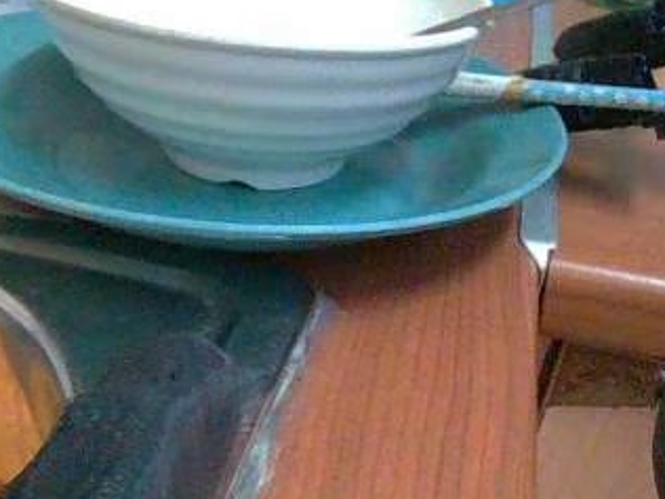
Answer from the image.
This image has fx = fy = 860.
Query: Could you estimate how far the point at <602, 236> is from the camera? No need to be exact.
Result: 33 cm
Query: Report the depth value at the point at <152, 129>. No need to be exact.
Result: 28 cm
Query: How far from the camera would you say the point at <504, 474> is? No need to be exact.
Result: 21 cm
Query: The point at <659, 220> — depth? No need to be exact.
Result: 35 cm
Query: Estimate the camera's range to the point at <278, 268>. No need to be exact.
Result: 27 cm
Query: Depth of the point at <253, 297> from the viewer? No need to be exact.
Result: 25 cm
